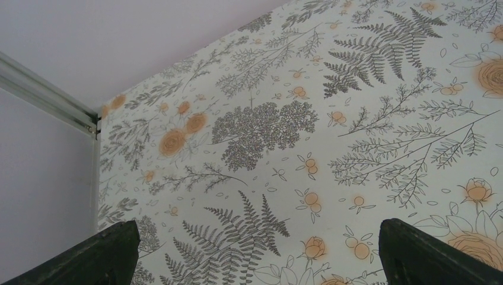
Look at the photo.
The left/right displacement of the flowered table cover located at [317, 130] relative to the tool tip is 7 cm right.
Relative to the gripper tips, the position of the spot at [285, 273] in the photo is lower.
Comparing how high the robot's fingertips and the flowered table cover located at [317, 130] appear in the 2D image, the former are lower.
